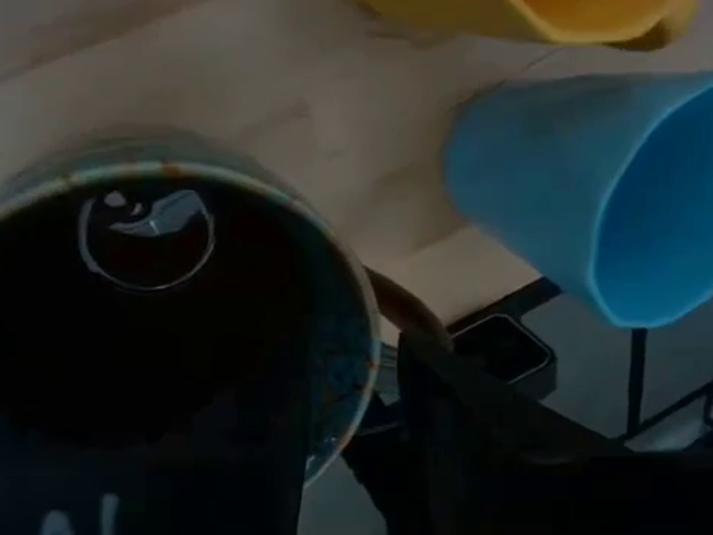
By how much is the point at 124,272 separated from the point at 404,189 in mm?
136

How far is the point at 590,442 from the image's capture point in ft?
0.206

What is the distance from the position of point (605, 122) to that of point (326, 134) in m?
0.107

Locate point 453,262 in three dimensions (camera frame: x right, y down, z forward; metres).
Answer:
(0.054, -0.003, 0.274)

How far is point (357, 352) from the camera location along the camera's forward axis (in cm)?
12.5

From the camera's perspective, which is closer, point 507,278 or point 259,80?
point 259,80

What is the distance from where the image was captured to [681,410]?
2.233m

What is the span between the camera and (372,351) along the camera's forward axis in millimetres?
119

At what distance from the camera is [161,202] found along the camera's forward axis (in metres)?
0.188

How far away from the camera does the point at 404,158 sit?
234 mm

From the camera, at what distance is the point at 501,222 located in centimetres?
21.3

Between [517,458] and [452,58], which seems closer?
[517,458]

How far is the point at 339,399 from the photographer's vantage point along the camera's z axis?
12.8cm

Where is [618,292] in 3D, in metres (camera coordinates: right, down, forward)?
(0.107, 0.010, 0.206)

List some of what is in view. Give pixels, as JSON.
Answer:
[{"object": "dark brown mug", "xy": [121, 321]}]

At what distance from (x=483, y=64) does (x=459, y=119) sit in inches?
1.03

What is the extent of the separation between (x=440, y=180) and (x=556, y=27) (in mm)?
125

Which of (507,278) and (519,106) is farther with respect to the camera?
(507,278)
